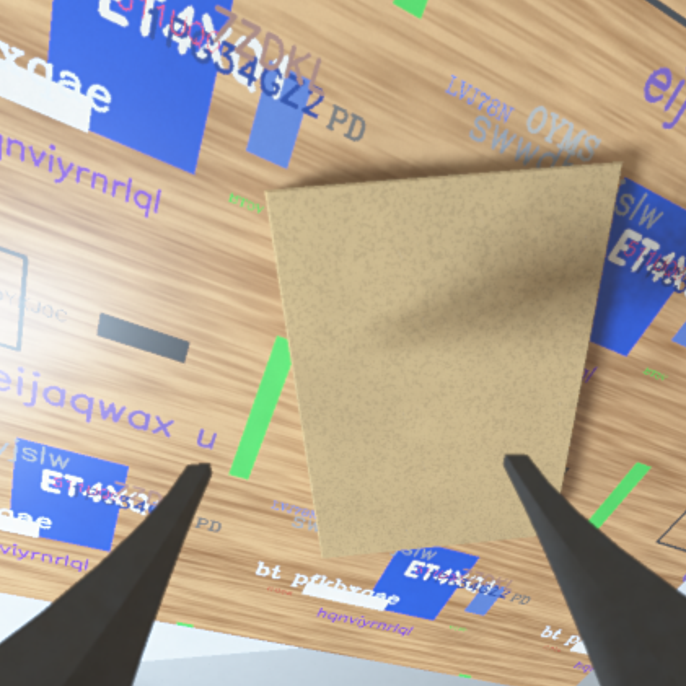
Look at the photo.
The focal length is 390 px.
If I drew a straight line from the spot at x=178, y=406 to the box seen at x=437, y=344, how long would it be?
A: 12.2 cm B: 6.9 cm
Answer: A
If I drew a straight line from the spot at x=219, y=139 to the spot at x=12, y=593, how long would it be?
A: 18.4 cm B: 27.4 cm C: 12.4 cm
Answer: B
If I drew a straight line from the spot at x=351, y=320 to the spot at x=497, y=227, how long would it be?
A: 6.1 cm B: 3.6 cm C: 2.2 cm D: 10.3 cm
Answer: A
If I drew a straight line from the spot at x=677, y=116 to the spot at x=559, y=460, how long would it be?
A: 7.4 cm B: 14.4 cm C: 3.8 cm D: 28.1 cm
Answer: B
